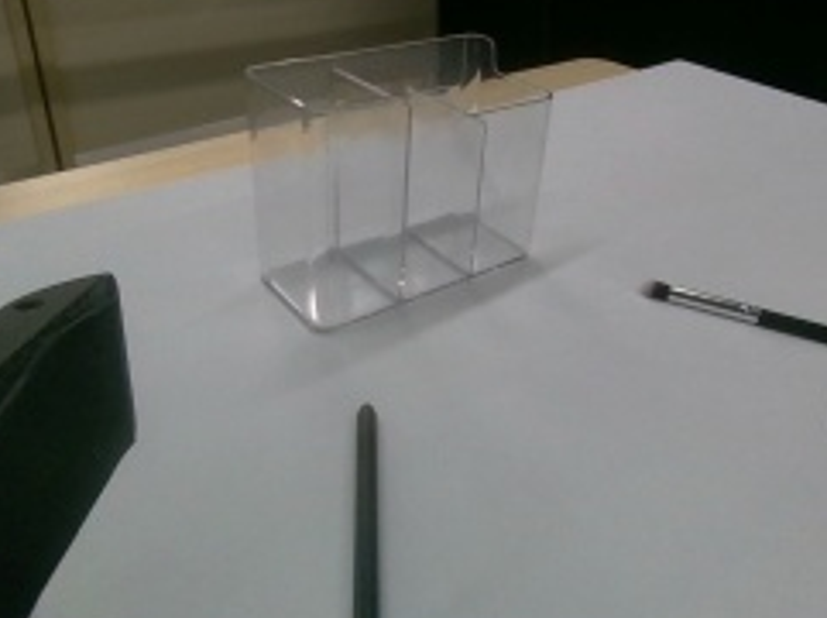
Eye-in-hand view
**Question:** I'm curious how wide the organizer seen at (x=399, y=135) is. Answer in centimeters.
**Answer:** About 13.3 centimeters.

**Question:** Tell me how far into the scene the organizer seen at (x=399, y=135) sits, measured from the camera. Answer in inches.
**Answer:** About 11.5 inches.

